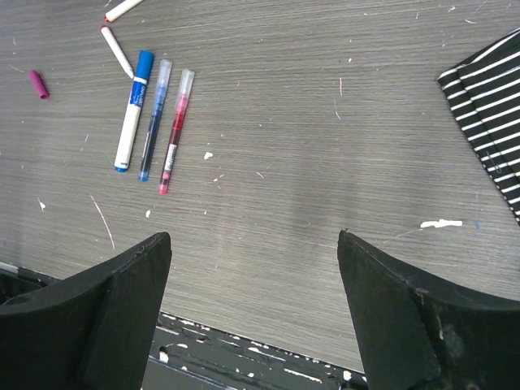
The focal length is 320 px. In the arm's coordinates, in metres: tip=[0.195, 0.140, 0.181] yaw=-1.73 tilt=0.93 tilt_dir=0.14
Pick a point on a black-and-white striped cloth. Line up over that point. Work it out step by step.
Black-and-white striped cloth: pixel (481, 87)
Going straight down, the gripper lands at: (319, 217)
Offset right in the image ≈ 0.130 m
Offset up in the image ≈ 0.106 m
Image right, in the arm's axes = (cos(yaw), sin(yaw)) = (cos(-1.73), sin(-1.73)) = (-0.159, -0.987)
Image up, in the arm's axes = (-sin(yaw), cos(yaw)) = (0.987, -0.159)
Move = offset right * image right + offset up * image up = 0.130 * (-0.159, -0.987) + 0.106 * (0.987, -0.159) = (0.084, -0.145) m
Target = tip + move = (0.195, 0.140) + (0.084, -0.145) = (0.279, -0.005) m
Length of the move = sqrt(0.084^2 + (-0.145)^2) = 0.168 m
Already lined up (within 0.02 m)? 0.168 >= 0.02, so no
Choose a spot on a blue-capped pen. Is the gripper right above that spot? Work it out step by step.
Blue-capped pen: pixel (163, 77)
Going straight down, the gripper lands at: (319, 217)
Offset right in the image ≈ -0.173 m
Offset up in the image ≈ 0.156 m
Image right, in the arm's axes = (cos(yaw), sin(yaw)) = (cos(-1.73), sin(-1.73)) = (-0.159, -0.987)
Image up, in the arm's axes = (-sin(yaw), cos(yaw)) = (0.987, -0.159)
Move = offset right * image right + offset up * image up = -0.173 * (-0.159, -0.987) + 0.156 * (0.987, -0.159) = (0.181, 0.146) m
Target = tip + move = (0.195, 0.140) + (0.181, 0.146) = (0.376, 0.286) m
Length of the move = sqrt(0.181^2 + 0.146^2) = 0.233 m
Lined up (within 0.02 m)? 0.233 >= 0.02, so no
